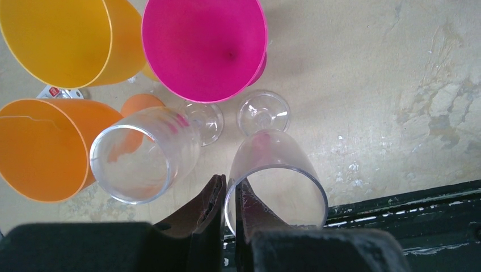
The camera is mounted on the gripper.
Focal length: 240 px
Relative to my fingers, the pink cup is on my left.
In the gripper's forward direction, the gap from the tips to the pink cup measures 140 millimeters.
